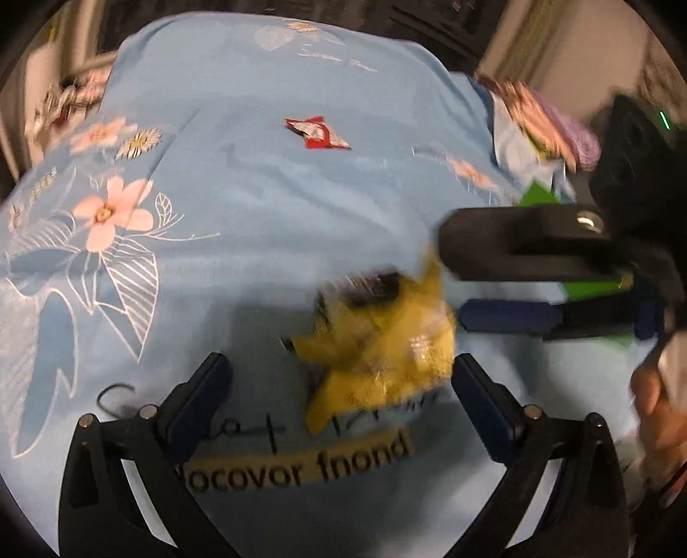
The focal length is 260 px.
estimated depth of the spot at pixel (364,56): 41.0 cm
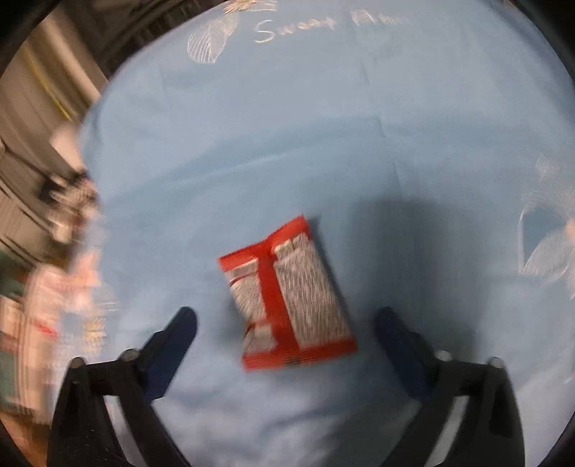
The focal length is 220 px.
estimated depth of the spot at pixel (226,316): 13.7 cm
